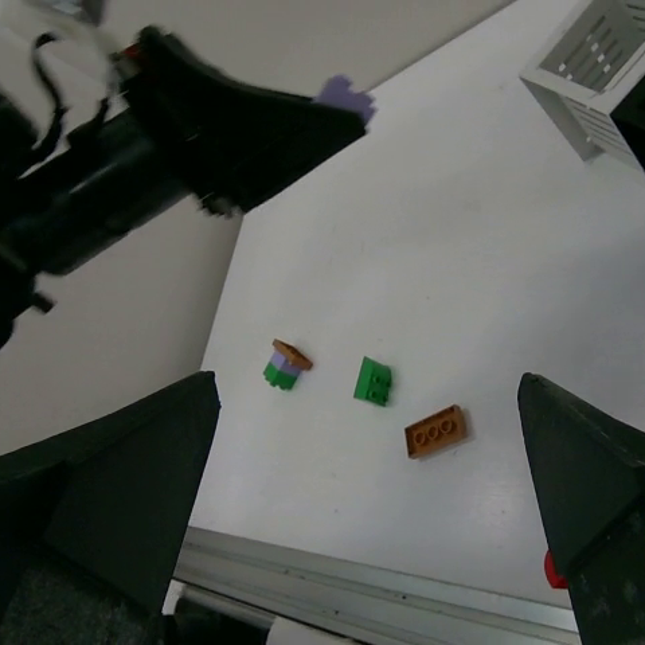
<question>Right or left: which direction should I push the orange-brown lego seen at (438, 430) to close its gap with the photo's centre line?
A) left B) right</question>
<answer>A)</answer>
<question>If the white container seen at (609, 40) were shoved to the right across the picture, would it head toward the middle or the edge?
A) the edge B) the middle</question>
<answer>A)</answer>
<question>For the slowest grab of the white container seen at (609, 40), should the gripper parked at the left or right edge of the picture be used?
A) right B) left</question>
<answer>B)</answer>
